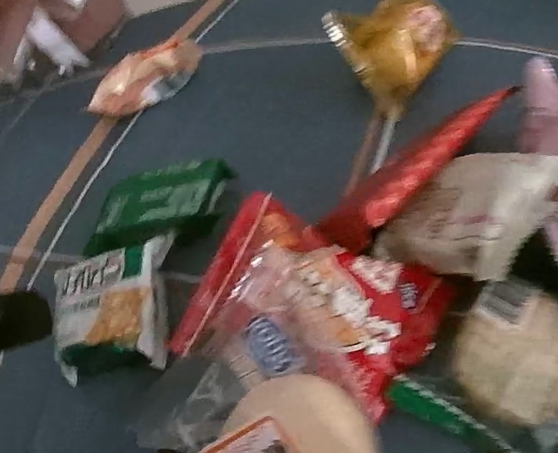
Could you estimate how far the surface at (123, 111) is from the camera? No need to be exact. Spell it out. three hundred twenty-two millimetres
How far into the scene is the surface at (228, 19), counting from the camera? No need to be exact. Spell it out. four hundred thirteen millimetres
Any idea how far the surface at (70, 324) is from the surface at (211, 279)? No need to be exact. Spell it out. eighty-three millimetres
